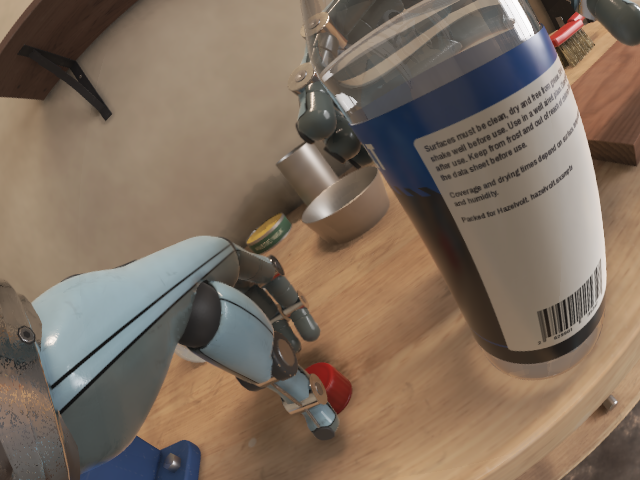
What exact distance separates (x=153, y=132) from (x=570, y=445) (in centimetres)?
114.6

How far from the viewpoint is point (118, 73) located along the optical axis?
1.679ft

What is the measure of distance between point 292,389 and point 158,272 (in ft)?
0.290

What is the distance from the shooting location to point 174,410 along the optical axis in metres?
0.295

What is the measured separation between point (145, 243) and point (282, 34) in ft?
1.846

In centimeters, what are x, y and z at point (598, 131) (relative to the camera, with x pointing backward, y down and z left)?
(-17.7, -9.4, -24.1)

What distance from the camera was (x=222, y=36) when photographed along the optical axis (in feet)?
1.742

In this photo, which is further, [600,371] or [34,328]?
[600,371]

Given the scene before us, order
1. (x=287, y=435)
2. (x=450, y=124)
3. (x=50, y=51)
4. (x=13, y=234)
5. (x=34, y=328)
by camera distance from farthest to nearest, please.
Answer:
1. (x=13, y=234)
2. (x=50, y=51)
3. (x=287, y=435)
4. (x=450, y=124)
5. (x=34, y=328)

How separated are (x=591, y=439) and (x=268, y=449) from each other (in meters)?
0.709

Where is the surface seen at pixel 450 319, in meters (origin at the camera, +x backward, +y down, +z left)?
(-0.184, 0.052, -0.085)

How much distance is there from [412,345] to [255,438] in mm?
137

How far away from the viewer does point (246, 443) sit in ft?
0.645

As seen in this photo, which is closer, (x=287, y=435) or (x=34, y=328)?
(x=34, y=328)

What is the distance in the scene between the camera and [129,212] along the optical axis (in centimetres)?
61.7

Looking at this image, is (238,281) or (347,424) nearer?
(347,424)

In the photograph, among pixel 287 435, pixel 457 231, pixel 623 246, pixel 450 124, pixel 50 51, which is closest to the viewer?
pixel 450 124

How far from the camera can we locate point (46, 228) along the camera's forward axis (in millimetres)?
582

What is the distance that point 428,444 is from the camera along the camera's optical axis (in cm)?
12.5

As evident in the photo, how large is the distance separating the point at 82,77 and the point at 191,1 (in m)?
0.304

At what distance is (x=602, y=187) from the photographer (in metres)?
0.162

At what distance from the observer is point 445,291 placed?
20.7cm

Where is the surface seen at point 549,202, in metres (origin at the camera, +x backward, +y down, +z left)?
(-0.067, -0.010, -0.062)
